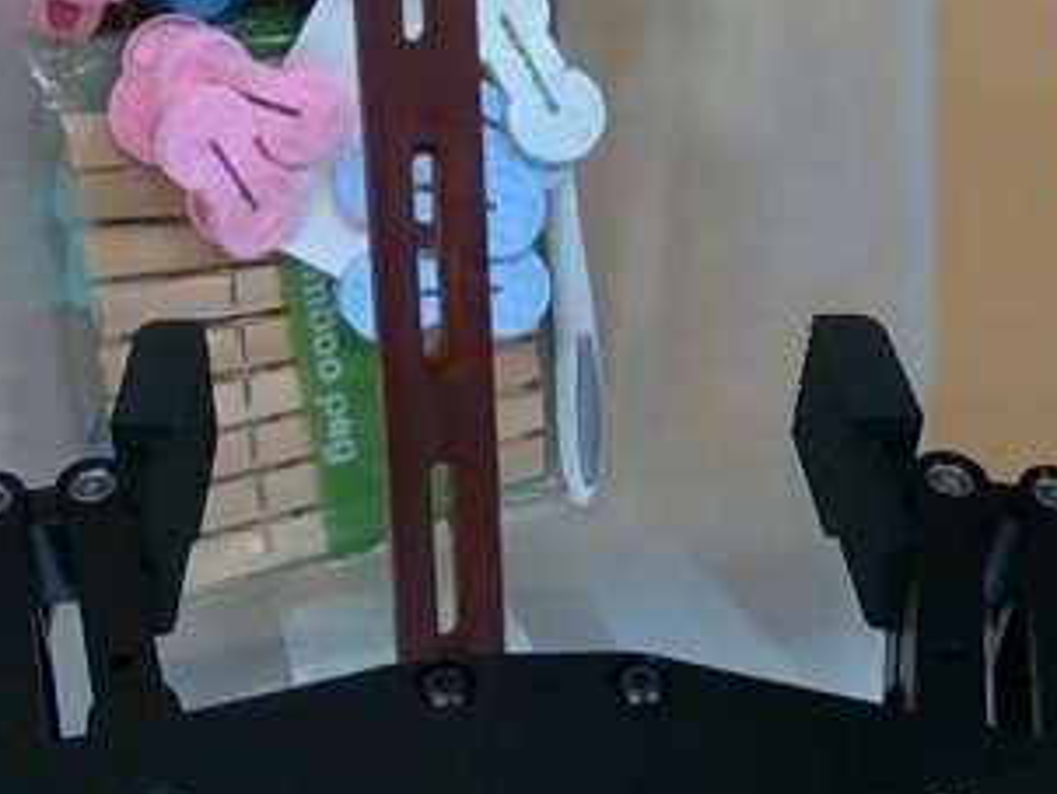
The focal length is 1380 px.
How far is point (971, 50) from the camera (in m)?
0.416
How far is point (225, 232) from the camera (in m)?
0.342
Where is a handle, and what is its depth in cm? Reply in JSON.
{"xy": [575, 341], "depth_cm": 39.3}
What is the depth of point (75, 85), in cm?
34.7
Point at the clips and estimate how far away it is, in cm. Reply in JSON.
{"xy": [229, 113], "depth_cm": 32.6}
